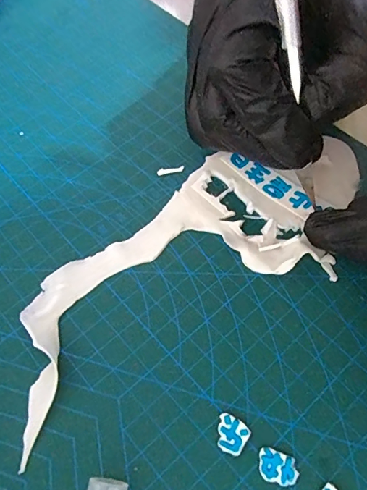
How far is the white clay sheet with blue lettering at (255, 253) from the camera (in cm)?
18.4
